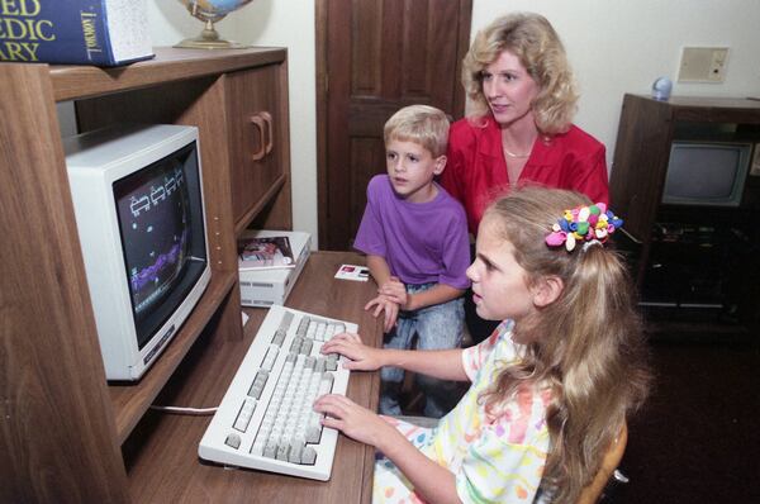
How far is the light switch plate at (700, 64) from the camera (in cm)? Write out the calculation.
Endpoints: (679, 64), (726, 64)
Physical span ≈ 22.2 cm
Apparent span = 726 − 679 = 47 px
Focal length ≈ 550 px
Depth = focal length × physical span / apparent span = 550 × 22.2 / 47 = 259.8 cm
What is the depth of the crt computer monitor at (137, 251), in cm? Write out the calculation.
Endpoints: (105, 130), (136, 380)
Physical span ≈ 37.8 cm
Apparent span = √((136 − 105)² + (380 − 130)²) = 252 px
Depth = focal length × physical span / apparent span = 550 × 37.8 / 252 = 82.5 cm
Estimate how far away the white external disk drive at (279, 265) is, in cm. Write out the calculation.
Endpoints: (269, 230), (269, 307)
Physical span ≈ 20.2 cm
Apparent span = 307 − 230 = 77 px
Depth = focal length × physical span / apparent span = 550 × 20.2 / 77 = 144.3 cm
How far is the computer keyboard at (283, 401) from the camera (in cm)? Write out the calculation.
Endpoints: (291, 308), (260, 471)
Physical span ≈ 29.1 cm
Apparent span = √((291 − 260)² + (471 − 308)²) = 166 px
Depth = focal length × physical span / apparent span = 550 × 29.1 / 166 = 96.4 cm
